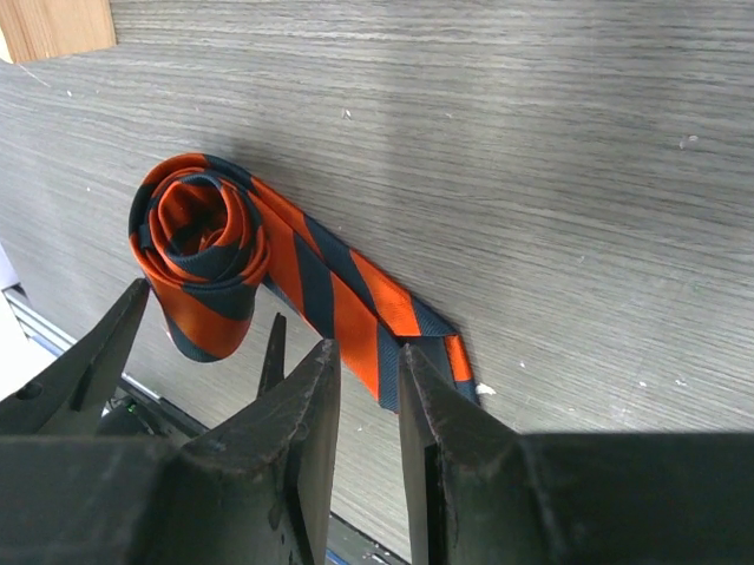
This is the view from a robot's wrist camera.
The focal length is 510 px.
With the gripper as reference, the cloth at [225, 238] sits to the left.
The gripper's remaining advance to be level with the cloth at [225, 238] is 7.2 cm.
